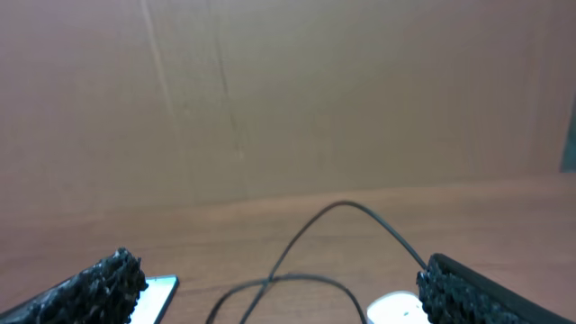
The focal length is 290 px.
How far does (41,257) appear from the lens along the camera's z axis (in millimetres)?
589

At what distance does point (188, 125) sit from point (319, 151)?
29.6cm

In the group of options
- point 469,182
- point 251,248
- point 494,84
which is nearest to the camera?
point 251,248

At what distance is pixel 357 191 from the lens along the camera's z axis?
64.8cm

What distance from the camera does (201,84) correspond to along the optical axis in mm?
618

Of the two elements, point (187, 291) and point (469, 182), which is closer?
point (187, 291)

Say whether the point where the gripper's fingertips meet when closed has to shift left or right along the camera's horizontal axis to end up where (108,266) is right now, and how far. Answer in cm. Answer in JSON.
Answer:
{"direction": "left", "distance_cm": 4.7}

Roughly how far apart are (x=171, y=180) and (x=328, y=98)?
0.416 metres

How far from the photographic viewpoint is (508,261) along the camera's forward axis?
15.46 inches

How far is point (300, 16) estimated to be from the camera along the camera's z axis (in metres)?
0.552

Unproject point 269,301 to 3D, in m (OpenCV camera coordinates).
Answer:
(-0.022, 0.190, 0.392)

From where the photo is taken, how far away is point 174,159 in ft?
2.249

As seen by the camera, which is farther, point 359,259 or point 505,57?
point 505,57

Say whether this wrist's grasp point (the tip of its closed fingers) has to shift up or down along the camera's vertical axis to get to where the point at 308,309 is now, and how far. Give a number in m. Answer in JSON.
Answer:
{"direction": "down", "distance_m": 0.155}

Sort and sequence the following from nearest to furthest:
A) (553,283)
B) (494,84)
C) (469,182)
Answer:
(553,283) < (494,84) < (469,182)

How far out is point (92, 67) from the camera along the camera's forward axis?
63.2 centimetres

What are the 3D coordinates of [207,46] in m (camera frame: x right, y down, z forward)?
(-0.159, -0.232, 0.590)

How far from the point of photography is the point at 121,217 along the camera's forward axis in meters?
0.709

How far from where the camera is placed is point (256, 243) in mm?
521

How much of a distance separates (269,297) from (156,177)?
449 mm

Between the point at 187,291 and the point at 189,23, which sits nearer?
the point at 187,291

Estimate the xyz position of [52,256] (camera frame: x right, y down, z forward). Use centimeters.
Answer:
(-47.3, 19.5, 58.7)

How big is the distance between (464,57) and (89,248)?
0.825 m

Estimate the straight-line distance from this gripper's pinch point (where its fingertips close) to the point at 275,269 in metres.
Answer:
0.379

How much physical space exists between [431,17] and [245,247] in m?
0.532

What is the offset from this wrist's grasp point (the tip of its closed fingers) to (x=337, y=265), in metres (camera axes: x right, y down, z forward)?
(0.079, 0.122, 0.345)

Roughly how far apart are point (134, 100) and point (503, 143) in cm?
78.7
